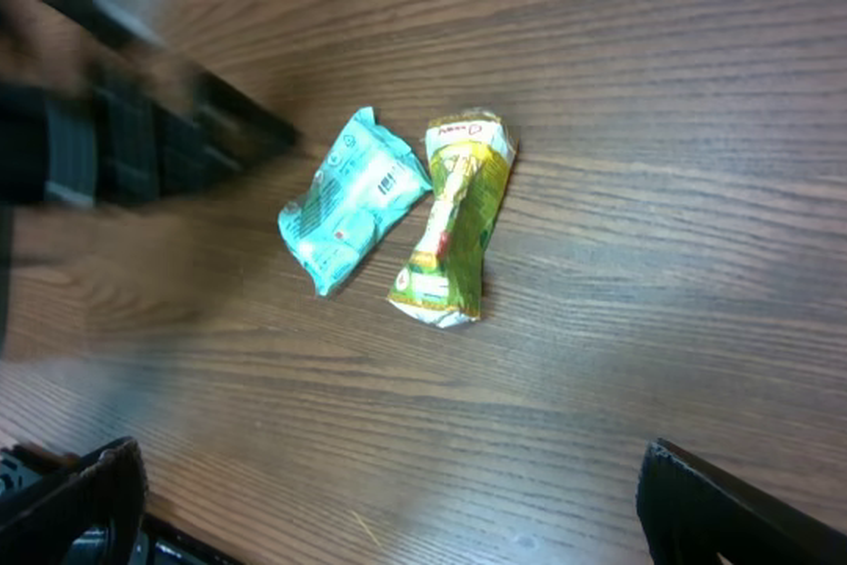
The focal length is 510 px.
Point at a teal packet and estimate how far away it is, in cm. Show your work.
Location: (370, 179)
Edge pixels: (294, 255), (402, 141)
Size in the image = √((402 − 294)² + (255 − 141)²) = 157 px
Physical size ≈ 11.5 cm
Distance from the camera = focal length × physical size ÷ size in the image = 510 × 11.5 ÷ 157 = 37.4 cm
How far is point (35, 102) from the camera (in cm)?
23.8
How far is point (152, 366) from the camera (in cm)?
49.3
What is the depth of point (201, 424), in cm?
46.4
